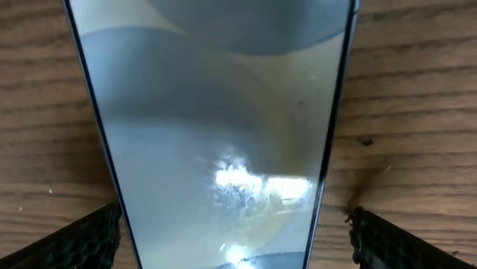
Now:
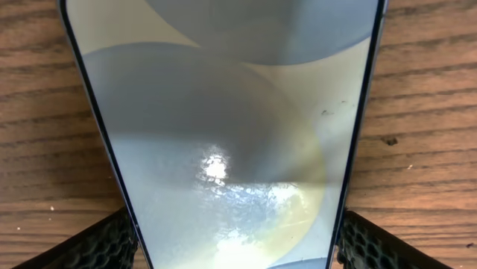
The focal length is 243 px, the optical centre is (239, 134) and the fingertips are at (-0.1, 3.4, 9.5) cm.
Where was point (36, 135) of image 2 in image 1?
[38, 122]
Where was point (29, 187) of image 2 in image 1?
[30, 170]
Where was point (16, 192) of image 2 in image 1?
[19, 174]
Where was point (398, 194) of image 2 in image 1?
[377, 195]
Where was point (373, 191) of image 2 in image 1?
[352, 191]
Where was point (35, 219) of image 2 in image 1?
[35, 200]
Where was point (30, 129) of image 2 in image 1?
[34, 116]
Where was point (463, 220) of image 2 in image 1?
[447, 226]
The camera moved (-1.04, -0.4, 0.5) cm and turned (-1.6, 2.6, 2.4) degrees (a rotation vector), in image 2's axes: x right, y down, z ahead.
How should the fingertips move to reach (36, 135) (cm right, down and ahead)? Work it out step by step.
Match in image 1: (38, 122)
Lens distortion: small, but the parallax is too slight for a reliable depth
Estimated depth ≈ 7.8 cm
Right of the camera = (x − centre x) × depth / focal length = (36 − 239) × 7.8 / 243 = -6.5 cm
Down from the camera = (y − centre y) × depth / focal length = (135 − 134) × 7.8 / 243 = 0.0 cm
Offset = (right, down, depth) − fingertips = (-6.5, 0.0, 7.8) − (-0.1, 3.4, 9.5) = (-6.4, -3.4, -1.7) cm
Between the fingers? no
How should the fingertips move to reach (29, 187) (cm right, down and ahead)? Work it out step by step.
Match in image 1: (30, 170)
Lens distortion: small
Without the rotation = (30, 170) rotated by (1.6, -2.6, -2.4) degrees = (13, 174)
Parallax in x = 13 − 29 = -16 px
Pixels from centre = 13 − 239 = -226 px
Depth = (focal length × move right − pixels from centre × move ahead) / parallax = (243 × (-1.04) − (-226) × 0.5) / (-16) = (-252.72 − (-113)) / (-16) = -139.72 / (-16) = 8.7 cm
Right of the camera = (x − centre x) × depth / focal length = (29 − 239) × 8.7 / 243 = -7.5 cm
Down from the camera = (y − centre y) × depth / focal length = (187 − 134) × 8.7 / 243 = 1.9 cm
Offset = (right, down, depth) − fingertips = (-7.5, 1.9, 8.7) − (-0.1, 3.4, 9.5) = (-7.4, -1.5, -0.8) cm
Between the fingers? no
